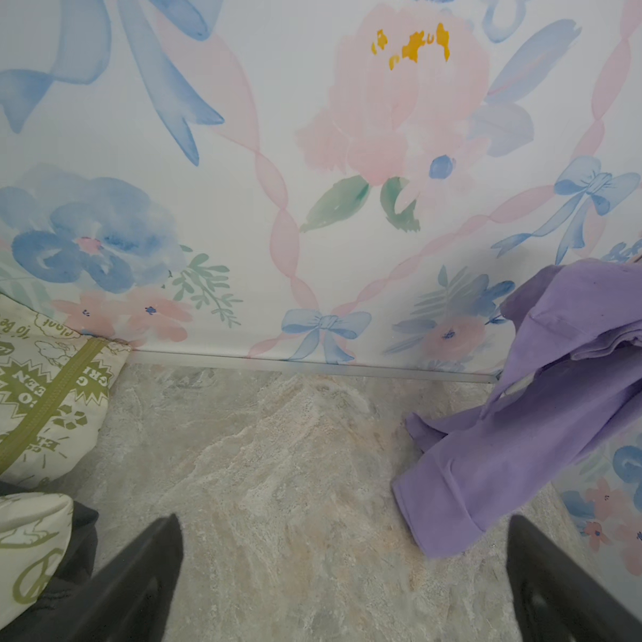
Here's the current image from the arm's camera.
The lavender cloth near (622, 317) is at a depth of 30.1cm.
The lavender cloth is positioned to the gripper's right.
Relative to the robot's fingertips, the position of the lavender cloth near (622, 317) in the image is higher.
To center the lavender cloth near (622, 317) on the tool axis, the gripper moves 23.9cm to the right and 4.0cm down.
